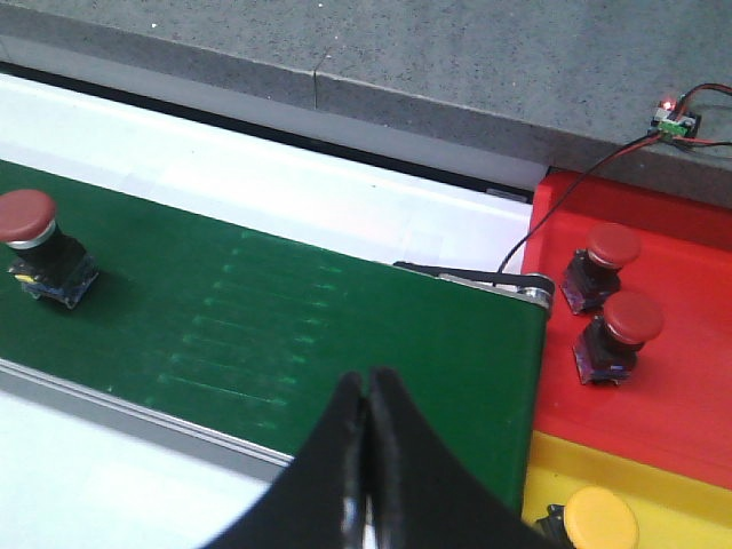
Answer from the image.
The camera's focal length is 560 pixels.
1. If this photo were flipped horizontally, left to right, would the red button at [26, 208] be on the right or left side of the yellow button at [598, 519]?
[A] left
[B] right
B
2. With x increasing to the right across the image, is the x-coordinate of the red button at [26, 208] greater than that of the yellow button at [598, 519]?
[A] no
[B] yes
A
